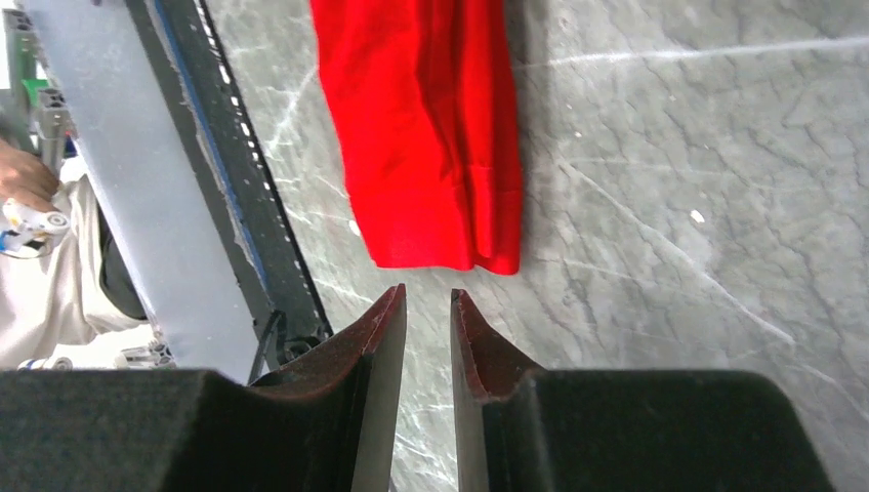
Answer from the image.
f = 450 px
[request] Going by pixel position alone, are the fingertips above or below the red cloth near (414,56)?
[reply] Below.
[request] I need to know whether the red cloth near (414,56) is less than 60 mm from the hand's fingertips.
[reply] No.
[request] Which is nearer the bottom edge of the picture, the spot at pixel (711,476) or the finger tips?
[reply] The spot at pixel (711,476).
